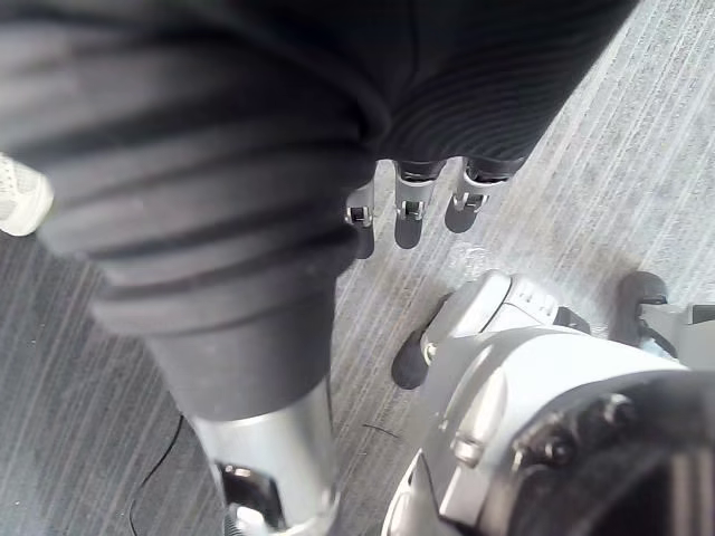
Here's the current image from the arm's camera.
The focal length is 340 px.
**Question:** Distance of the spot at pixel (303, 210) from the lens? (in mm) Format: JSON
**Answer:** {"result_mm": 55}

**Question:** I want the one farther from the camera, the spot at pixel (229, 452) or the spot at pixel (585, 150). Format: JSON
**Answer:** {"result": "spot at pixel (585, 150)"}

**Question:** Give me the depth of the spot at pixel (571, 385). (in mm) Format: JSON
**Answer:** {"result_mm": 99}

